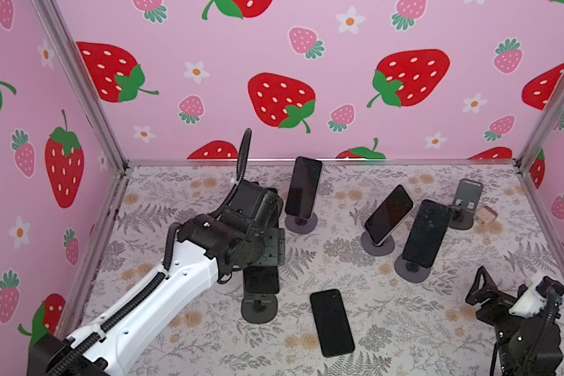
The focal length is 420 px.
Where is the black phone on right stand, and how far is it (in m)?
(428, 230), 0.938 m
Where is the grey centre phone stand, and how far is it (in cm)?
(375, 251), 103.9 cm
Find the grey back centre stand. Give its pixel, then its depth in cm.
(299, 224), 110.1 cm
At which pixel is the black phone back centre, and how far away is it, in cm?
(302, 192), 113.3 cm
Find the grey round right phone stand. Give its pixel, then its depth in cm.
(416, 273), 100.3 cm
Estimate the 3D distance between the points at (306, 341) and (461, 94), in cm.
73.6
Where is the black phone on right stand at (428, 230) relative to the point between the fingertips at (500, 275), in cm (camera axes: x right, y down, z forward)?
-11.3, -8.1, 10.0
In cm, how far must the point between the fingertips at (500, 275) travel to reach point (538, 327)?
19.3
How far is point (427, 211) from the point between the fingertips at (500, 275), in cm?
19.4
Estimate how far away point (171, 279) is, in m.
0.506
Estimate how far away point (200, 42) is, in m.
0.981
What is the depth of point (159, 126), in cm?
117.1
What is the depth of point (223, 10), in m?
0.934
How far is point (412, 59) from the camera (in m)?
1.028
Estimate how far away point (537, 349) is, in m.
0.629
